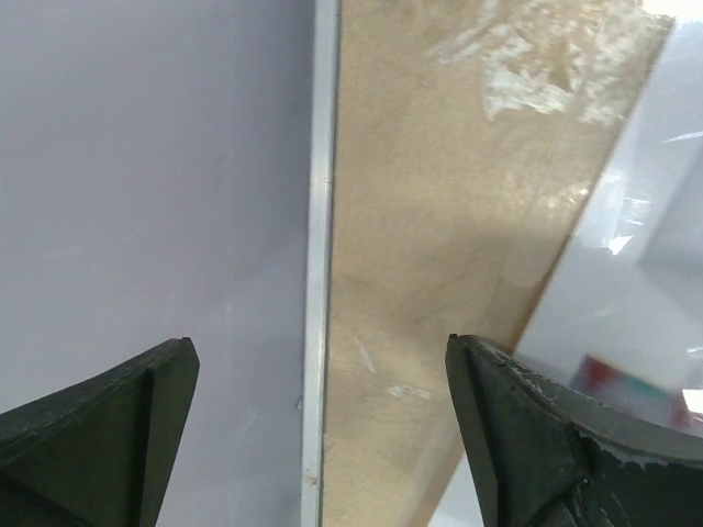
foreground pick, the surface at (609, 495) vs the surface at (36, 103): The surface at (609, 495).
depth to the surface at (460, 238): 6 inches.
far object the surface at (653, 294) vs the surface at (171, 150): The surface at (171, 150).
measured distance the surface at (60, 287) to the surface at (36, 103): 2 inches.
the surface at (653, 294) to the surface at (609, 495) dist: 3 inches.
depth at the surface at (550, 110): 5 inches.
